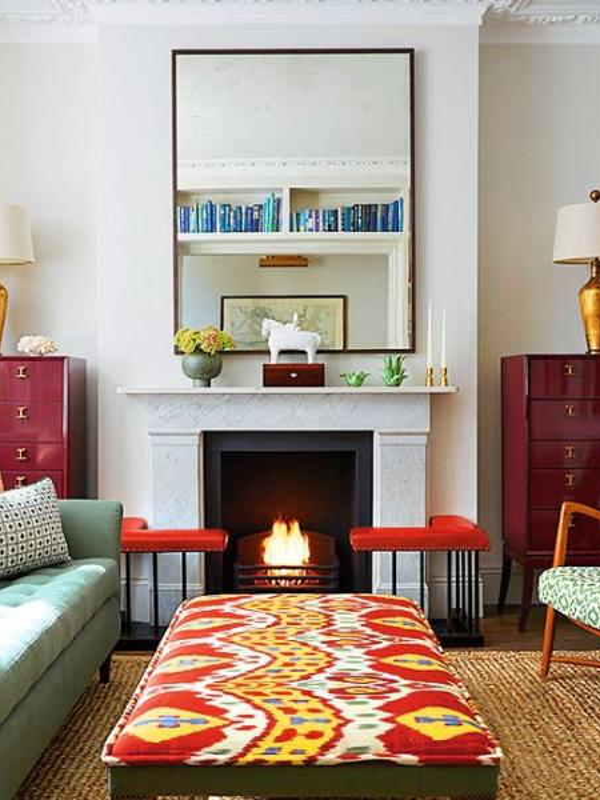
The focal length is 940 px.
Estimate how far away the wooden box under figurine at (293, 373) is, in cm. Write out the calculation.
Edge pixels: (262, 375), (325, 375)
True size ≈ 30.0 cm
Size in the image = 325 − 262 = 63 px
Distance from the camera = focal length × true size / size in the image = 940 × 30.0 / 63 = 447.6 cm
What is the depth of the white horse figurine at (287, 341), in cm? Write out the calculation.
Edge pixels: (263, 336), (320, 336)
True size ≈ 27.7 cm
Size in the image = 320 − 263 = 57 px
Distance from the camera = focal length × true size / size in the image = 940 × 27.7 / 57 = 456.8 cm
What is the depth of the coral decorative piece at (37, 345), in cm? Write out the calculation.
Edge pixels: (16, 347), (58, 347)
True size ≈ 20.0 cm
Size in the image = 58 − 16 = 42 px
Distance from the camera = focal length × true size / size in the image = 940 × 20.0 / 42 = 447.6 cm
